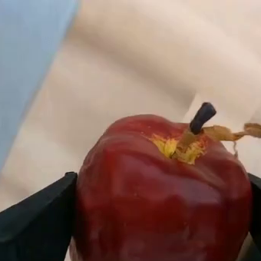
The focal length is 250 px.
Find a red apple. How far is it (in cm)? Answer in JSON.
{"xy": [162, 200], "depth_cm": 7.3}
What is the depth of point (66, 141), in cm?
19.9
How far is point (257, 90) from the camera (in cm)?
20.8
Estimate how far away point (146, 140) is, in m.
0.09
